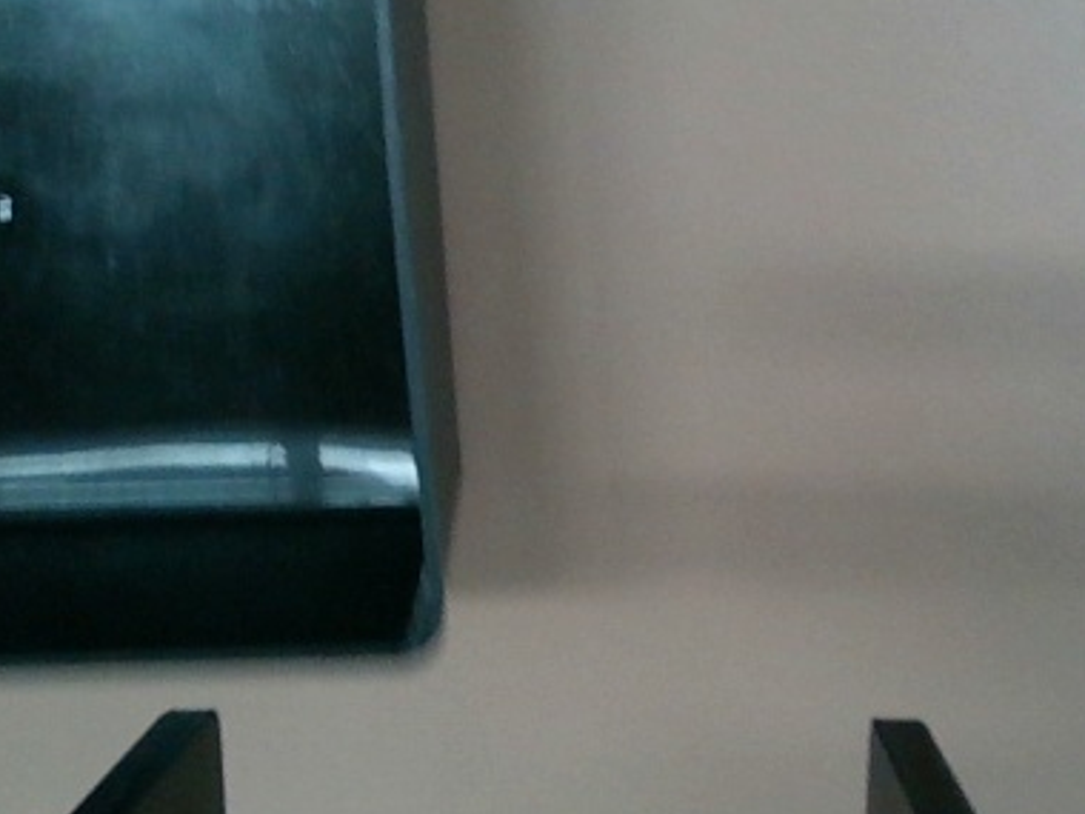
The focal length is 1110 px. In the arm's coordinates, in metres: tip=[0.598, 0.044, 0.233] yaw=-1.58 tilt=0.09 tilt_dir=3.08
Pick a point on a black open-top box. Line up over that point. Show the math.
Black open-top box: pixel (52, 198)
Spot straight below the gripper: (595, 371)
Error right in the image ≈ -0.189 m
Error up in the image ≈ 0.065 m
Image right, in the arm's axes = (cos(yaw), sin(yaw)) = (cos(-1.58), sin(-1.58)) = (-0.009, -1.000)
Image up, in the arm's axes = (-sin(yaw), cos(yaw)) = (1.000, -0.009)
Move = error right × image right + error up × image up = -0.189 × (-0.009, -1.000) + 0.065 × (1.000, -0.009) = (0.067, 0.188) m
Target = tip + move = (0.598, 0.044) + (0.067, 0.188) = (0.665, 0.232) m
Length of the move = √(0.067² + 0.188²) = 0.200 m
Lined up to begin with (within 0.02 m)? 0.200 ≥ 0.02, so no
